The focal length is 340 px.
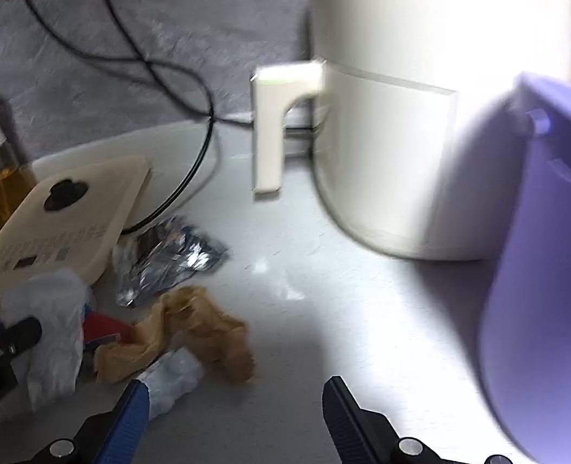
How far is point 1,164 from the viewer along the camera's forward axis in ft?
0.998

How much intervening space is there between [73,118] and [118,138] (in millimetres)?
70

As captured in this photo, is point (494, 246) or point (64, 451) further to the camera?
point (494, 246)

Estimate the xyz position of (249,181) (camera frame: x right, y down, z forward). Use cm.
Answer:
(-3.8, -5.4, 35.6)

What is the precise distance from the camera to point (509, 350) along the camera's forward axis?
13.8 cm

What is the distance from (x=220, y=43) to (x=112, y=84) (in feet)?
0.447

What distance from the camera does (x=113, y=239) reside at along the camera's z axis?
0.254 meters

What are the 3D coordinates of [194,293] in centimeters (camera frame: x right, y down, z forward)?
(-5.4, 3.6, 19.1)

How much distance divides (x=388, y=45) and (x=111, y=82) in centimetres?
32.1

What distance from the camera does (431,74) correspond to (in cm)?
16.2

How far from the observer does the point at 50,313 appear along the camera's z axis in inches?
6.58

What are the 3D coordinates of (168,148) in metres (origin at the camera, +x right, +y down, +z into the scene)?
(-0.139, -0.107, 0.388)

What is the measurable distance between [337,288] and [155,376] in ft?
0.444

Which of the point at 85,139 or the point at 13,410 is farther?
the point at 85,139

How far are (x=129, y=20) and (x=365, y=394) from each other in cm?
41.8

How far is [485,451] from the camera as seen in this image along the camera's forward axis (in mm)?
133

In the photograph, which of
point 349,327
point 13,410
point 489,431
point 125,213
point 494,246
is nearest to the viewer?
point 13,410

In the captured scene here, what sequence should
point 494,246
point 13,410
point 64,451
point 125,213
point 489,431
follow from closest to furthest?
point 64,451, point 13,410, point 489,431, point 494,246, point 125,213

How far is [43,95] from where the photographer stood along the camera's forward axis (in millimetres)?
321

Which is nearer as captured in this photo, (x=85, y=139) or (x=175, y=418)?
(x=175, y=418)

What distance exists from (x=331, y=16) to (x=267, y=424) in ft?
0.838

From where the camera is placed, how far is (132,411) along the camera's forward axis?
0.263ft

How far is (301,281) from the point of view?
23.8 centimetres
